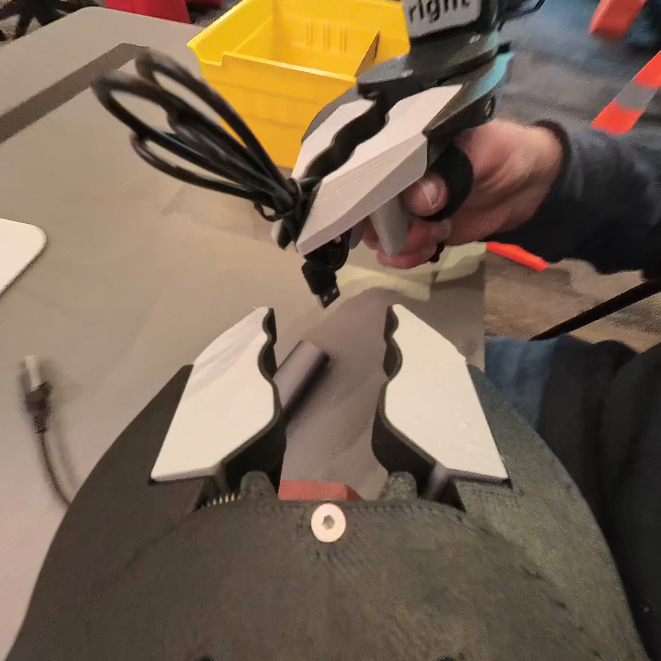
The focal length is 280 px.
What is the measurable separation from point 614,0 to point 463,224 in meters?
4.709

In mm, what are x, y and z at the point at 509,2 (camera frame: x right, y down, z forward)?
(851, -1559, 1317)

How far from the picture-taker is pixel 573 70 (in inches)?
91.63

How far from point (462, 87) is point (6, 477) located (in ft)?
1.093

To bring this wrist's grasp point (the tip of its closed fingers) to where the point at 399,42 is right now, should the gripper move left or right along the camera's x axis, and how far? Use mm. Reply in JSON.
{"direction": "right", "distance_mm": 89}

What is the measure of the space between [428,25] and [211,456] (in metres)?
0.231

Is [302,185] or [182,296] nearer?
[302,185]

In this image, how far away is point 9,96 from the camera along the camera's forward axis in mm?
371

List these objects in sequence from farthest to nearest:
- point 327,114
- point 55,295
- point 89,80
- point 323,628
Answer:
1. point 89,80
2. point 55,295
3. point 327,114
4. point 323,628

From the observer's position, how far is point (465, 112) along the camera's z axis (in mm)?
109

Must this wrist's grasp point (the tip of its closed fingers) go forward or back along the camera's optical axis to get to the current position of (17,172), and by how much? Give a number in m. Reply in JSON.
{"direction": "forward", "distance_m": 0.163}

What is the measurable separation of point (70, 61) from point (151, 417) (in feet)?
2.166

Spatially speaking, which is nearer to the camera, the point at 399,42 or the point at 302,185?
the point at 302,185

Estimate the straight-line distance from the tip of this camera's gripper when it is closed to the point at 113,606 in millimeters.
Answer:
119

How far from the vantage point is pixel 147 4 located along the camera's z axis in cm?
172.9

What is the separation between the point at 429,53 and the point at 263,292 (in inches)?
7.62

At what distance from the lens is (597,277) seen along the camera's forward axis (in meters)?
1.242

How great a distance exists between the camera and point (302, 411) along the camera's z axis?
0.209m

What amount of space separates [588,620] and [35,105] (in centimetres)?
63.6

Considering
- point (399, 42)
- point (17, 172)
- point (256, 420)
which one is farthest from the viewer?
point (399, 42)

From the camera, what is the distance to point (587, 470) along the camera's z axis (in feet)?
0.624

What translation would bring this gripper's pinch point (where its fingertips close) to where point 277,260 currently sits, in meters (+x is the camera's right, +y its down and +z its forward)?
(-0.052, -0.059, 0.132)

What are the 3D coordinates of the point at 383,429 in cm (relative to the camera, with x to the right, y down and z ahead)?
(1.3, 2.5, 7.1)

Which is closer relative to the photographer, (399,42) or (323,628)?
(323,628)

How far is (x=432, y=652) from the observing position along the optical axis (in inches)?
1.44

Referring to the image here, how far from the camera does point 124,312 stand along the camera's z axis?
0.237 m

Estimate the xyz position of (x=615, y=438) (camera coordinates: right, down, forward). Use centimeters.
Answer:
(18.0, 6.8, 17.6)
